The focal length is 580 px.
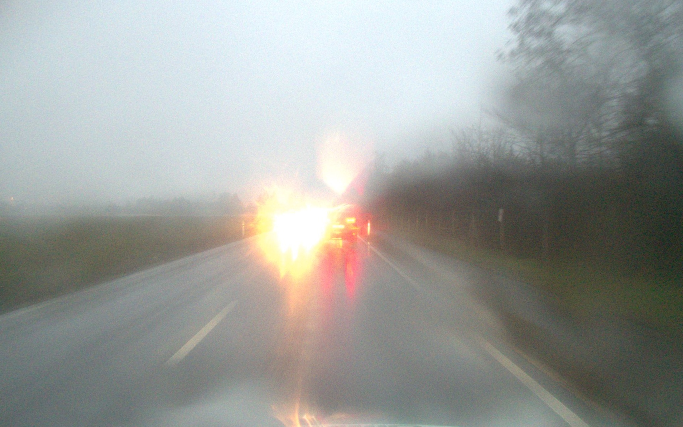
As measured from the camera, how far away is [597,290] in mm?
12819

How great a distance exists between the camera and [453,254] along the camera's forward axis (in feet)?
79.7

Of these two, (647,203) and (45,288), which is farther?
(647,203)

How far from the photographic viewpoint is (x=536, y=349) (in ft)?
22.8

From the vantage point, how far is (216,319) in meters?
8.11

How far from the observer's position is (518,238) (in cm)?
2284

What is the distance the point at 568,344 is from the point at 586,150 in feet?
32.9

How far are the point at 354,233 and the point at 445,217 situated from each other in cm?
1572

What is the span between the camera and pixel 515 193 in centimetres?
2439

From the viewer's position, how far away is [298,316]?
8.27 m

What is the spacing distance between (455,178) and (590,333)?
32.8 metres

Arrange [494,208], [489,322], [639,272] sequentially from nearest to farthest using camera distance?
[489,322] < [639,272] < [494,208]

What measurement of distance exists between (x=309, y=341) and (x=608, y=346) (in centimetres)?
399

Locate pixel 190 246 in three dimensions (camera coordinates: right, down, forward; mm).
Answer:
(-6797, 1413, 26141)

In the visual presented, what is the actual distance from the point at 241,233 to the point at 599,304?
101 ft

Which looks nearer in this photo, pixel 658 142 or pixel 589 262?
pixel 658 142

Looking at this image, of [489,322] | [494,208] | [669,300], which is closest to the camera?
[489,322]

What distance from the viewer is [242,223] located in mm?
39927

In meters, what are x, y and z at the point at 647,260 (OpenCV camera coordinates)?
(8.10, 1.20, 15.24)

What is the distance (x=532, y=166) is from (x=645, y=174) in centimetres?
550

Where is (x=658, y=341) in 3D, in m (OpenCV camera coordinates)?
(4.28, 1.65, 7.77)

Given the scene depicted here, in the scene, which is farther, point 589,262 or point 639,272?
point 589,262

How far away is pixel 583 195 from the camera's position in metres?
18.8
